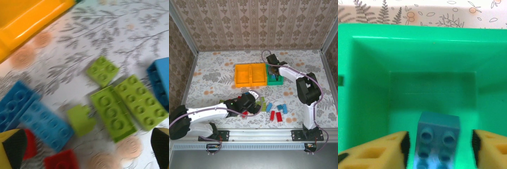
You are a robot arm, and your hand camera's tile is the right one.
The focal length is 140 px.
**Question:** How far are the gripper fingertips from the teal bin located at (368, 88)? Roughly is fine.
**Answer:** ~64 mm

